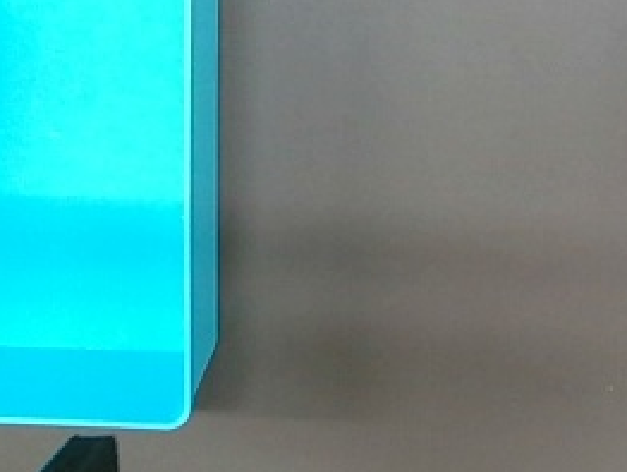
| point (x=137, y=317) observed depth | 68.9 centimetres. |
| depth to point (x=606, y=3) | 59.3 centimetres. |
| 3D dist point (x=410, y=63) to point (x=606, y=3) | 13.9 centimetres. |
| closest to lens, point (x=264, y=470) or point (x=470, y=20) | Point (x=470, y=20). |
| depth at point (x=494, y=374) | 66.6 centimetres. |
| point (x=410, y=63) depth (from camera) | 62.1 centimetres. |
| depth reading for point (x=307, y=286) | 66.9 centimetres. |
